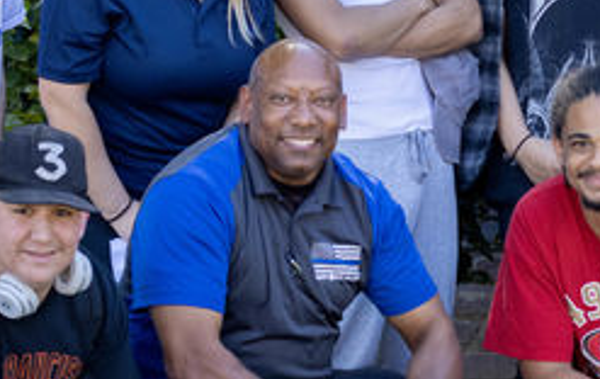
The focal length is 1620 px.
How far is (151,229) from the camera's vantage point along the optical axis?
3.98 meters

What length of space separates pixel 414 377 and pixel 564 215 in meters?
0.57

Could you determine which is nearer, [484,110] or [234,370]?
[234,370]

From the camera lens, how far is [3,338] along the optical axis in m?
3.65

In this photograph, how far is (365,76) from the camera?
4.58 meters

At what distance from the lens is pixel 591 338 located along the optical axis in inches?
163

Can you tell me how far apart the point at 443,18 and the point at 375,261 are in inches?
30.3

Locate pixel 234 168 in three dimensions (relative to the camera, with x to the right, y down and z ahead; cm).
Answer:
(-16, -5, 405)

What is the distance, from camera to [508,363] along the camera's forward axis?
16.7 ft

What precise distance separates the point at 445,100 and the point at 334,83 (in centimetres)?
76

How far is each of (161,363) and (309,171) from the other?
0.63 meters

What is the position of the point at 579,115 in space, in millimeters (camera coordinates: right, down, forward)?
(691, -182, 3977)

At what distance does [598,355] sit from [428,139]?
834mm

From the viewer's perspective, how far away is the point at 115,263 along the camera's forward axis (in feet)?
14.2

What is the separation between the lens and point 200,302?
394 centimetres

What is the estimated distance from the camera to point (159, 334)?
4021 millimetres

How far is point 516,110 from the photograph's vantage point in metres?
4.62

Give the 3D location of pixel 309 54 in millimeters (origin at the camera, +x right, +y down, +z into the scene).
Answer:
(23, -332, 3995)

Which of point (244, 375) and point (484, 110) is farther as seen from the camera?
point (484, 110)

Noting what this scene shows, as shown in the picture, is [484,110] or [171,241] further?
[484,110]

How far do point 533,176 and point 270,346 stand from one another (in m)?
0.97
